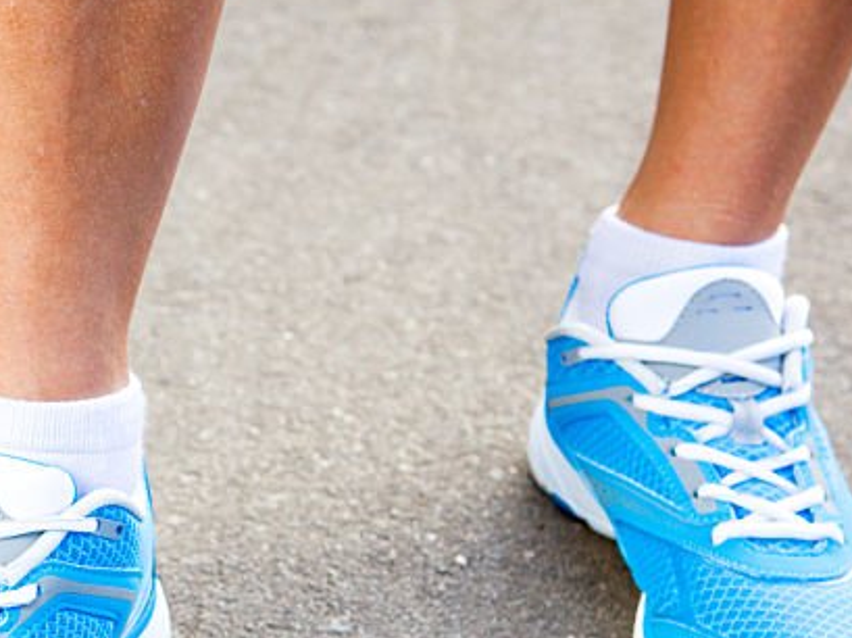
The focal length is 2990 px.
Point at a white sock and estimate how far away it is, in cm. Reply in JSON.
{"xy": [653, 257], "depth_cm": 101.9}
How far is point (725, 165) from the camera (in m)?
1.007
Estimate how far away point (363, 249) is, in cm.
126.4
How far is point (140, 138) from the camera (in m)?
0.910
